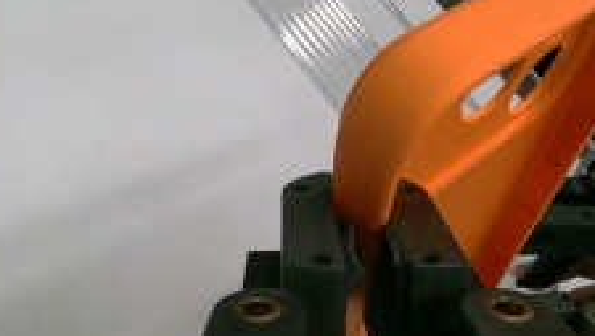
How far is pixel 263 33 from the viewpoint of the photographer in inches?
14.95

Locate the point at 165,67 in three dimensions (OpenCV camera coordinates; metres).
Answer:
(-0.070, -0.053, 0.314)

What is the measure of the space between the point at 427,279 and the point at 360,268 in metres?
0.02

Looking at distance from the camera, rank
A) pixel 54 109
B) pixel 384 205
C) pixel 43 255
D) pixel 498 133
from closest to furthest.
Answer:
1. pixel 384 205
2. pixel 498 133
3. pixel 43 255
4. pixel 54 109

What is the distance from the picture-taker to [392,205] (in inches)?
3.69

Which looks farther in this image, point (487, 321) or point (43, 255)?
point (43, 255)

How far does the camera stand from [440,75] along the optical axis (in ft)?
0.25

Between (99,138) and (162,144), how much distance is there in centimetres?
3.0

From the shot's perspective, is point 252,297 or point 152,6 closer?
point 252,297

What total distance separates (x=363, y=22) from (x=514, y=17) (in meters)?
0.39

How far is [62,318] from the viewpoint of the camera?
0.21 m

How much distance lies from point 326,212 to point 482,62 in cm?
3.4

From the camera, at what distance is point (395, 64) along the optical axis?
0.08 m

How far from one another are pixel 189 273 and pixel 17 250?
0.222ft

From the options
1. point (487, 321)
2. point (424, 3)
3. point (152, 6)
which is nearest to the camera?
point (487, 321)

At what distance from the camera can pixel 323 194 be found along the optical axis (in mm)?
100

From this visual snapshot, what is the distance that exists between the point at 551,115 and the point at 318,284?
0.273 feet

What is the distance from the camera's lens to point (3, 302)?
20.1cm

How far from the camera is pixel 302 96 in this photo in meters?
0.36

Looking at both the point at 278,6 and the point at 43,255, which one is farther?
the point at 278,6

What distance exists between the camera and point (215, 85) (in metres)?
0.33

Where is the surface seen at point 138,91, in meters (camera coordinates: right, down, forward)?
(-0.079, -0.038, 0.294)

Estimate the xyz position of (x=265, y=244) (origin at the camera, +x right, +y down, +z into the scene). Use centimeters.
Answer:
(-1.5, 3.8, 27.8)
